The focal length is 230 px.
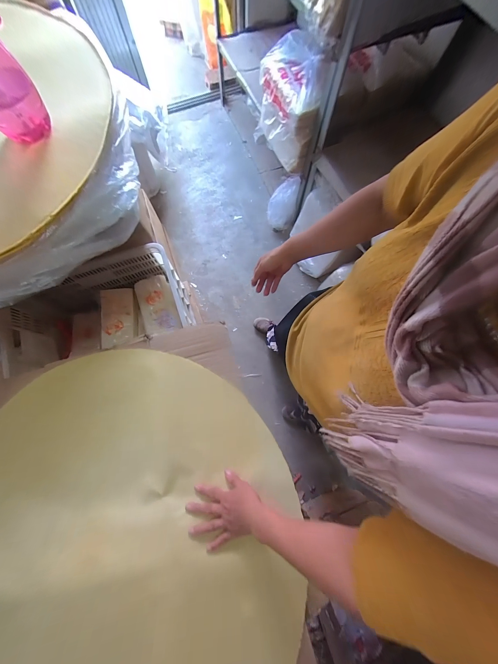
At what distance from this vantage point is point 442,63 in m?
0.853

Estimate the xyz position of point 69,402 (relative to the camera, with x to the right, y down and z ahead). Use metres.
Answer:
(-0.463, 0.183, 0.588)

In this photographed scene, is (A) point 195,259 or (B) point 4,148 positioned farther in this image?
(A) point 195,259

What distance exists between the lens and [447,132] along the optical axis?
24.1 centimetres

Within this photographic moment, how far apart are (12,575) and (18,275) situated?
616 millimetres

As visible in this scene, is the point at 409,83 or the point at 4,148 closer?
the point at 4,148

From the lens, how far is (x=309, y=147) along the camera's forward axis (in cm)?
106.8

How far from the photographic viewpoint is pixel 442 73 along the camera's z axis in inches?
33.91

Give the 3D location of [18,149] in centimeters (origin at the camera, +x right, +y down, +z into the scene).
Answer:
(-51.6, -40.9, 51.0)

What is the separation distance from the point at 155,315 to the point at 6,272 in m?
0.519

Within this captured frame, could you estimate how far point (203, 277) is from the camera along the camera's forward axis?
4.912 ft

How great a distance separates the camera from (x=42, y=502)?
50.3 cm

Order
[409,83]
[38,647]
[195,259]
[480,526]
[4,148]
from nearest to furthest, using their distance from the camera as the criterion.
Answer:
[480,526], [38,647], [4,148], [409,83], [195,259]

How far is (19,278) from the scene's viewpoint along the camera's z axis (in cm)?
54.1

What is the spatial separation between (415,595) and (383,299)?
0.821 feet

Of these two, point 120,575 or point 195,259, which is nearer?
point 120,575

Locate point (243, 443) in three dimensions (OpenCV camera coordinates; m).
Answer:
(-0.014, 0.275, 0.565)

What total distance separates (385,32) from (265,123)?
612mm

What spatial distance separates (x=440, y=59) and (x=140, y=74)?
1.780 m

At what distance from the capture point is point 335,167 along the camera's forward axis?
1.030 m

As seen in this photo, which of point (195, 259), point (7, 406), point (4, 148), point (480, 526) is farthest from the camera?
point (195, 259)

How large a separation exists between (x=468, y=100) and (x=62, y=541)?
1894mm

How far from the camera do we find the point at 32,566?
1.461 ft
